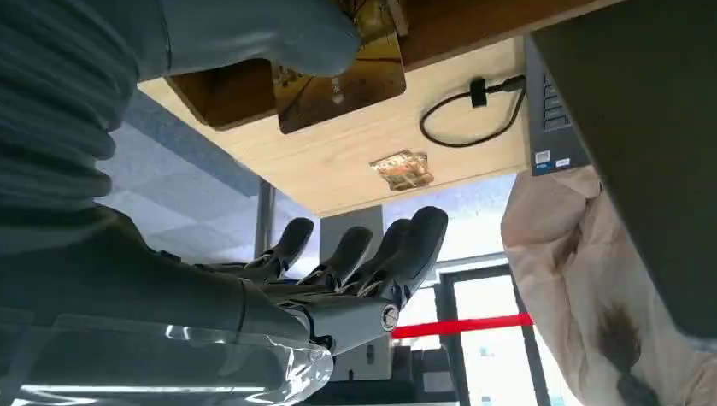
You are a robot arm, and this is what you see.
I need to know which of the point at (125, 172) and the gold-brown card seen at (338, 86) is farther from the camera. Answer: The point at (125, 172) is the more distant one.
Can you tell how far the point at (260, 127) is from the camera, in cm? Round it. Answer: I'd estimate 39 centimeters.
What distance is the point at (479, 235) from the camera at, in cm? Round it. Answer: Approximately 264 centimeters.
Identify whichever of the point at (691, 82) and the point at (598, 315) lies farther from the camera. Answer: Farther: the point at (598, 315)
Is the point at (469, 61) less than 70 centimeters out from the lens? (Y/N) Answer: Y
